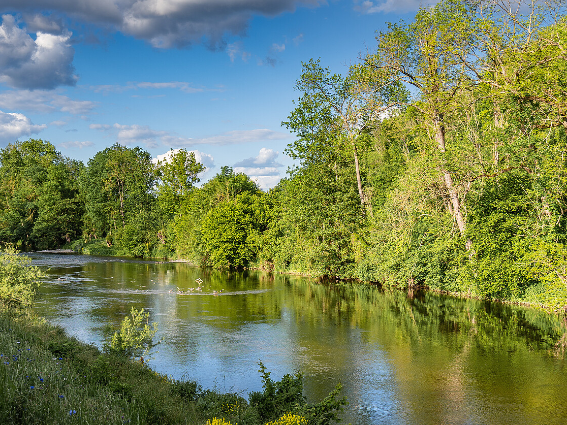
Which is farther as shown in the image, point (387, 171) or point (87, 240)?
point (87, 240)

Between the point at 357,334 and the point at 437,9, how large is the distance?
67.6ft

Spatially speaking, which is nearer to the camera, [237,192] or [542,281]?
[542,281]

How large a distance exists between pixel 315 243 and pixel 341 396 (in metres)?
25.1

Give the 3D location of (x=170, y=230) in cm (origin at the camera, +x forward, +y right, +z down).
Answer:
(6066, -1437, 232)

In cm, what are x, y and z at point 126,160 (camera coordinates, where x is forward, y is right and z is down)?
(7391, -2434, -803)

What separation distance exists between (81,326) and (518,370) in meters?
16.5

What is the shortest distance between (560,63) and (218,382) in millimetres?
22324

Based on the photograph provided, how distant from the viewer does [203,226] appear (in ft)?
164

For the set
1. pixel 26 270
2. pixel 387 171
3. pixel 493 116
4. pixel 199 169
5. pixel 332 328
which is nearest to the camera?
pixel 26 270

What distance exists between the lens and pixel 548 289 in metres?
22.0

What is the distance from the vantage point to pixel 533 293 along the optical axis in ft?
82.1

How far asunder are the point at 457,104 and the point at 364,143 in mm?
11801

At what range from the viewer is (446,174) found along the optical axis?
27.2m

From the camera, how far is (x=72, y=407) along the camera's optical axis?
5.65 meters

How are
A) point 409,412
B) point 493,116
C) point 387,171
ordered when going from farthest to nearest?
point 387,171
point 493,116
point 409,412

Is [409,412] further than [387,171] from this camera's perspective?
No

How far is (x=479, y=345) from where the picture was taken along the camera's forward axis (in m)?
18.4

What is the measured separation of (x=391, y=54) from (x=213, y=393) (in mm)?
26544

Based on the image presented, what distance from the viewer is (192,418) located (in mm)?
7486

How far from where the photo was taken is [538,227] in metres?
23.8

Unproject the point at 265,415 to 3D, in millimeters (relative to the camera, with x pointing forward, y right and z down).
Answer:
(8958, -334, 3763)

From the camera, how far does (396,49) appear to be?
102ft
